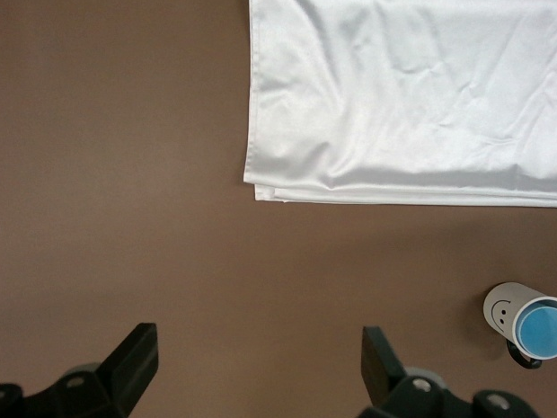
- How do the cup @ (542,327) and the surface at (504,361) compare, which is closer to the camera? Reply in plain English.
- Of the cup @ (542,327) and the surface at (504,361), nearest the camera position is the cup @ (542,327).
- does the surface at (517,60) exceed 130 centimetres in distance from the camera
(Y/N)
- N
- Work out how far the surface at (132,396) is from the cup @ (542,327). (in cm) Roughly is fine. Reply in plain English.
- The actual distance between the surface at (132,396) and the cup @ (542,327) is close to 58 centimetres.
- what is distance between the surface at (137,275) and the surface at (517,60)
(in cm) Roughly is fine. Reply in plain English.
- The actual distance between the surface at (137,275) and the surface at (517,60) is close to 70 centimetres.
